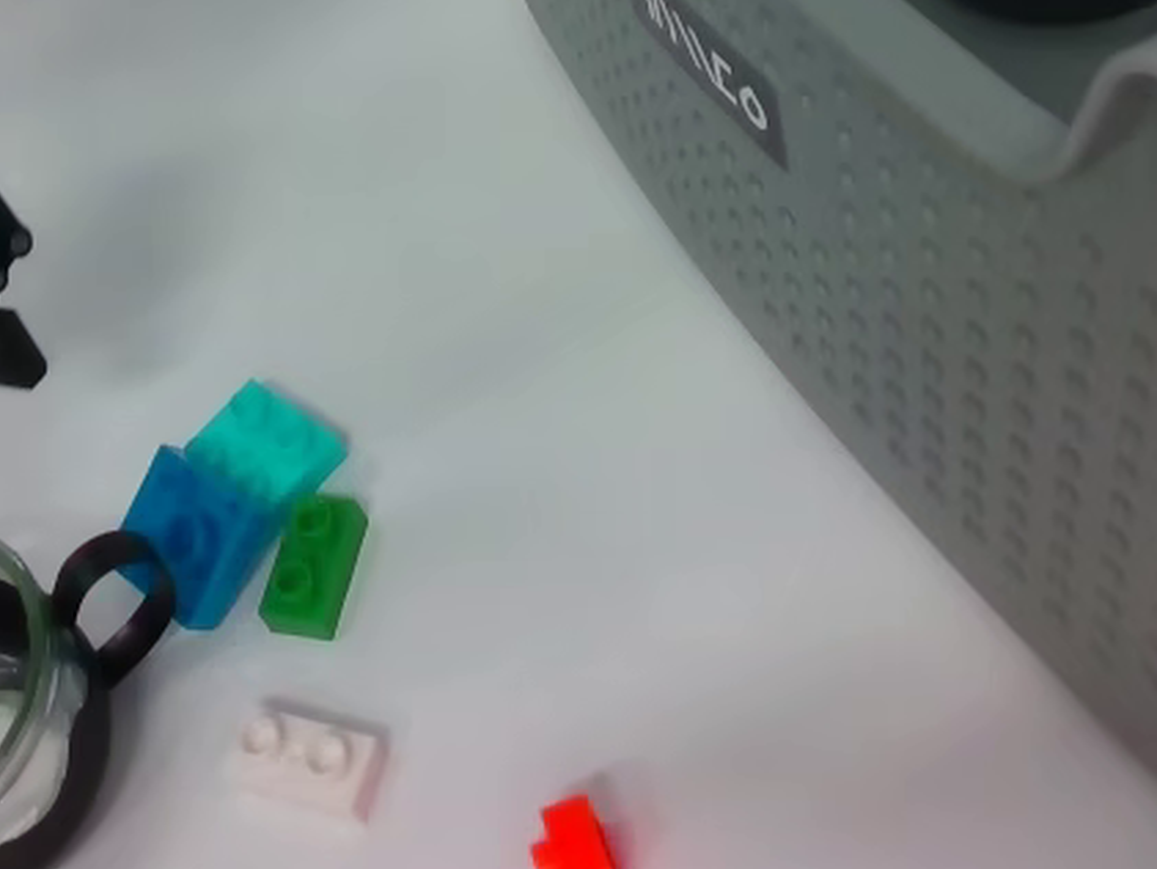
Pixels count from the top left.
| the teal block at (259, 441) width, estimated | 3.2 centimeters. |
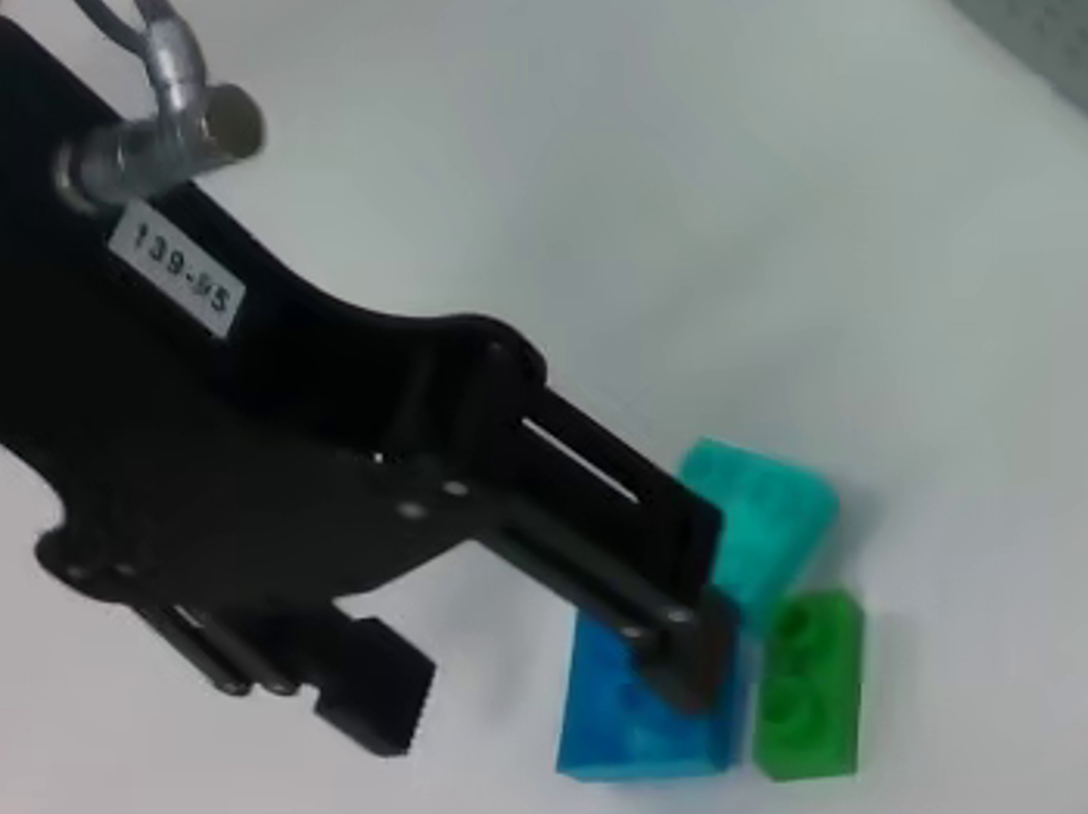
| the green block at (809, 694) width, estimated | 1.7 centimeters. |
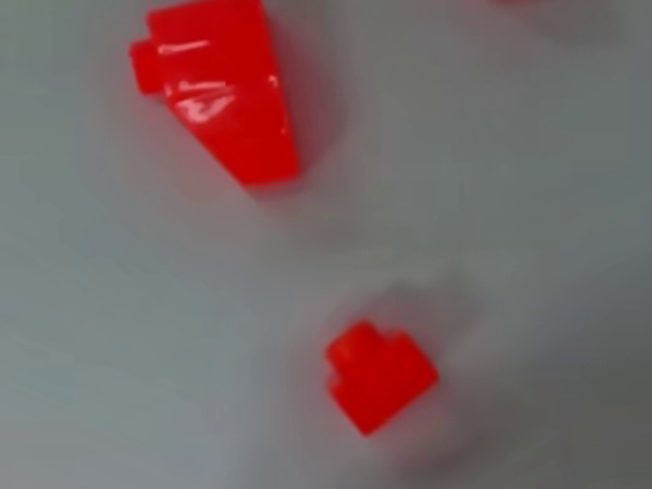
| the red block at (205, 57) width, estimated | 1.9 centimeters. |
